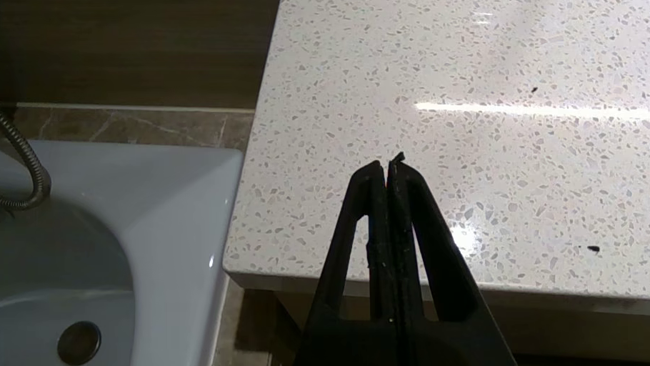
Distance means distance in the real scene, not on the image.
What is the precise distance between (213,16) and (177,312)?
1.048 ft

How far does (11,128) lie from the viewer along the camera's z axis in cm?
51.6

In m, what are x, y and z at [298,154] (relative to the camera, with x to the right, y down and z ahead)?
(-0.017, -0.019, 0.307)

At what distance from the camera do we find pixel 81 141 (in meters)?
0.660

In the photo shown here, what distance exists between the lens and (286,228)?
28.3 cm

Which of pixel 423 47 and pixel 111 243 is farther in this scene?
pixel 111 243

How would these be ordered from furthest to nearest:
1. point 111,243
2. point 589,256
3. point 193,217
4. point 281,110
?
point 111,243 → point 193,217 → point 281,110 → point 589,256

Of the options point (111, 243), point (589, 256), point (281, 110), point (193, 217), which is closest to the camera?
point (589, 256)

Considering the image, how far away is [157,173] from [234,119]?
130mm

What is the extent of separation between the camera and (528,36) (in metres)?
0.335

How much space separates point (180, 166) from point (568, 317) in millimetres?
468

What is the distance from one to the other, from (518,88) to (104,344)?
67.2 centimetres

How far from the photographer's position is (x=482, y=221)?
0.271m

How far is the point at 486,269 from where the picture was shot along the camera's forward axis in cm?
25.7

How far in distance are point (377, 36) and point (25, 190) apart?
0.504 meters

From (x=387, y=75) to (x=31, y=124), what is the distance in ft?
1.916

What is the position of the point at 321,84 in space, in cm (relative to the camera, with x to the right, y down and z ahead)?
(-0.2, -6.9, 33.2)

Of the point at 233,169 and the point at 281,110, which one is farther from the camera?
the point at 233,169

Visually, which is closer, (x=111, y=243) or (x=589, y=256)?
(x=589, y=256)

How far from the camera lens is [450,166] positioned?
0.291 m

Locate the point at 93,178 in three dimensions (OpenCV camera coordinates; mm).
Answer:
(-289, -5, 594)

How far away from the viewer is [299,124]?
0.318 m

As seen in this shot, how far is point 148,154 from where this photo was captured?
60.4cm
